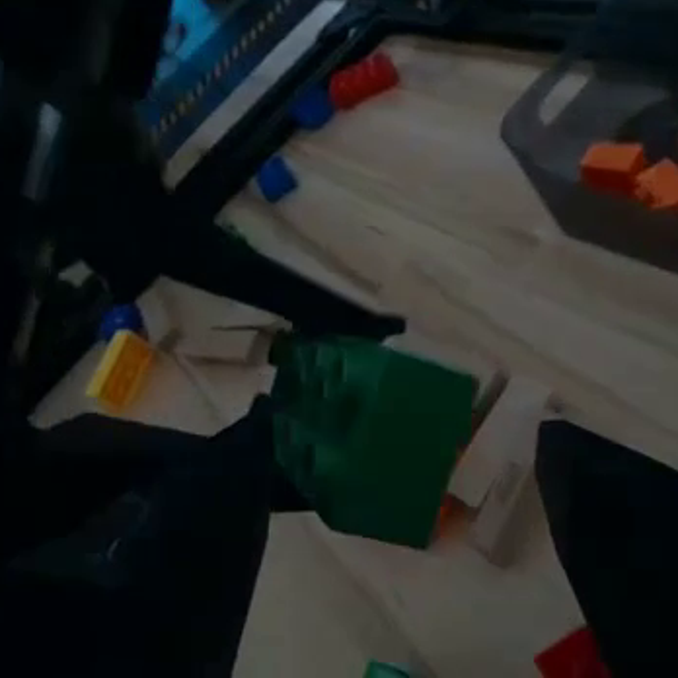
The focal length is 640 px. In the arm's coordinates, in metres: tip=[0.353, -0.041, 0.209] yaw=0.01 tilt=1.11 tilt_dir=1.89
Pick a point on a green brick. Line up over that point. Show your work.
Green brick: pixel (375, 406)
Spot straight below the gripper: (663, 659)
Offset right in the picture ≈ -0.010 m
Offset up in the picture ≈ 0.012 m
Picture right, in the arm's axes = (cos(yaw), sin(yaw)) = (cos(0.01), sin(0.01)) = (1.000, 0.010)
Picture up, in the arm's axes = (-sin(yaw), cos(yaw)) = (-0.010, 1.000)
Move = offset right * picture right + offset up * picture up = -0.010 * (1.000, 0.010) + 0.012 * (-0.010, 1.000) = (-0.010, 0.012) m
Target = tip + move = (0.353, -0.041) + (-0.010, 0.012) = (0.343, -0.029) m
Distance to move = sqrt((-0.010)^2 + 0.012^2) = 0.016 m
Already lined up (within 0.02 m)? 0.016 < 0.02, so yes
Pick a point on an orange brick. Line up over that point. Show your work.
Orange brick: pixel (669, 191)
Spot straight below the gripper: (663, 659)
Offset right in the picture ≈ 0.070 m
Offset up in the picture ≈ 0.212 m
Picture right, in the arm's axes = (cos(yaw), sin(yaw)) = (cos(0.01), sin(0.01)) = (1.000, 0.010)
Picture up, in the arm's axes = (-sin(yaw), cos(yaw)) = (-0.010, 1.000)
Move = offset right * picture right + offset up * picture up = 0.070 * (1.000, 0.010) + 0.212 * (-0.010, 1.000) = (0.068, 0.213) m
Target = tip + move = (0.353, -0.041) + (0.068, 0.213) = (0.421, 0.172) m
Distance to move = sqrt(0.068^2 + 0.213^2) = 0.224 m
Already lined up (within 0.02 m)? 0.224 >= 0.02, so no
